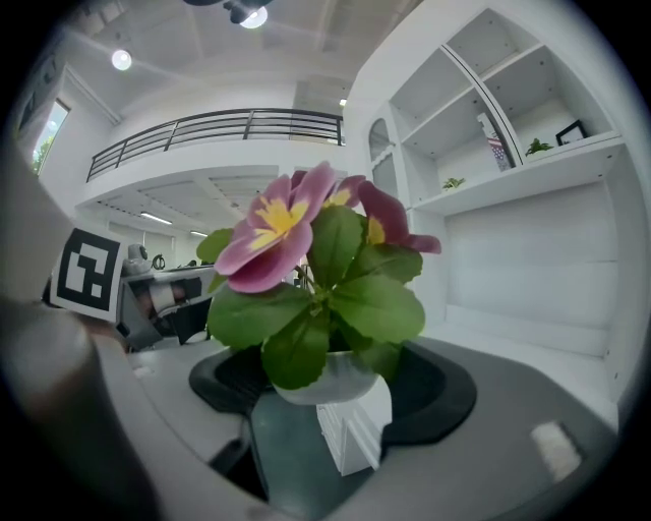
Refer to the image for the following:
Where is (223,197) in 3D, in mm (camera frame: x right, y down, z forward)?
(-2240, -1325, 2847)

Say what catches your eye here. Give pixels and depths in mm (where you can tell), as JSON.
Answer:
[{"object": "flowers", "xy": [304, 244]}, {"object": "small white pot", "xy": [331, 383], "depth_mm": 67}]

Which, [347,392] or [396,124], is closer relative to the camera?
[347,392]

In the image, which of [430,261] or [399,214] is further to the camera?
[430,261]

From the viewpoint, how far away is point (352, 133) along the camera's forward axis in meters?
1.77

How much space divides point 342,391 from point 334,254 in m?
0.07

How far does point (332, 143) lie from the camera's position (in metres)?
2.21

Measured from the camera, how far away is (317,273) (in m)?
0.07

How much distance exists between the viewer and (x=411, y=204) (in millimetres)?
541

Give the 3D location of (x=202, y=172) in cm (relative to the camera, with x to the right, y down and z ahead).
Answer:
(-187.0, -130.9, 177.2)

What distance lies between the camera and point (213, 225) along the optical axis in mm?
4391

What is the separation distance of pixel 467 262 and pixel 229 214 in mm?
4898

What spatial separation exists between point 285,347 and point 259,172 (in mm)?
2617

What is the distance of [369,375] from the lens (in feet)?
0.24

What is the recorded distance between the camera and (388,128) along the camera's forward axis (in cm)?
59.7

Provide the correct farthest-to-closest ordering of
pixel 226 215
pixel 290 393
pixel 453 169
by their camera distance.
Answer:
pixel 226 215 > pixel 453 169 > pixel 290 393

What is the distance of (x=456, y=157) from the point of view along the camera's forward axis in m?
0.50

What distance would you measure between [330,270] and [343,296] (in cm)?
1.3
